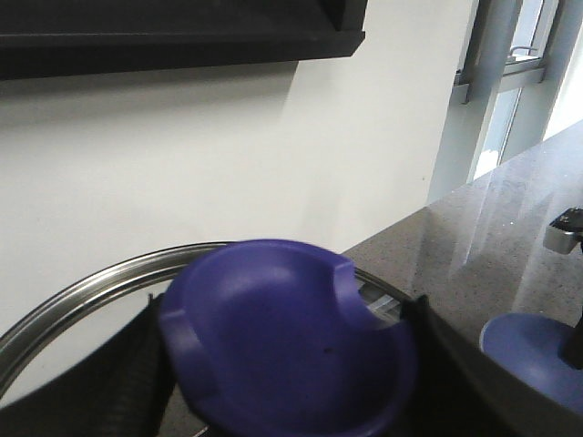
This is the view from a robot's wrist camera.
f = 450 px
d(the surface at (498,242), the surface at (338,95)) - 413 mm
depth reading for the surface at (498,242) - 754 mm
the surface at (185,261)/the surface at (416,131) closer to camera - the surface at (185,261)
